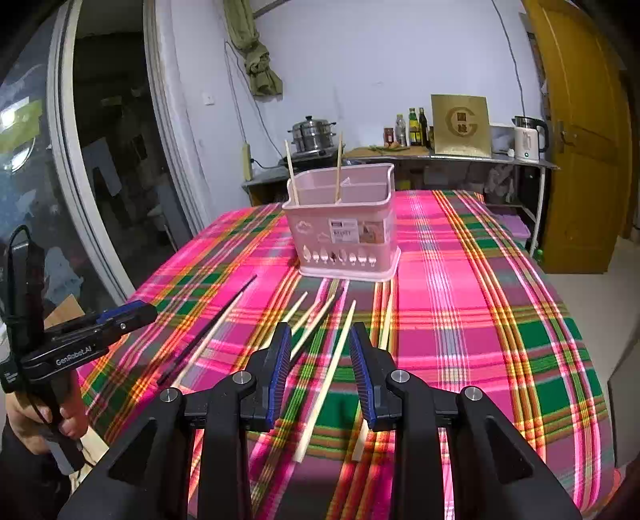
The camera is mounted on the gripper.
Looking at the surface at <482, 140> and the surface at <131, 146>, the one further back is the surface at <131, 146>.
The surface at <169, 375> has a depth from the camera of 0.244 m.
The camera is separated from the surface at <192, 320> by 0.332 m.
The camera depth at the surface at <240, 359> is 0.257 m.
